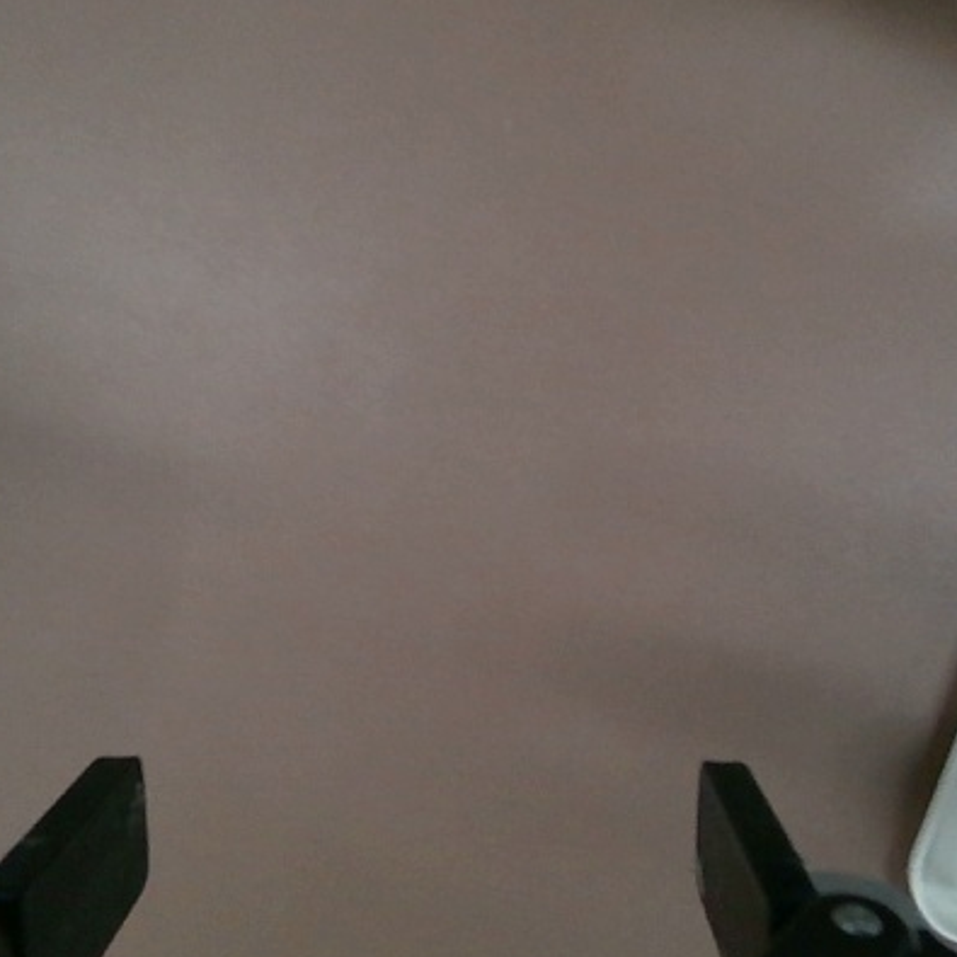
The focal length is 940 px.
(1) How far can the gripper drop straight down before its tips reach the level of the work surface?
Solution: 29.1 centimetres
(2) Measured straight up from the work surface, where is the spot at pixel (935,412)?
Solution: 0.0 centimetres
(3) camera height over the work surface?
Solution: 45.1 centimetres
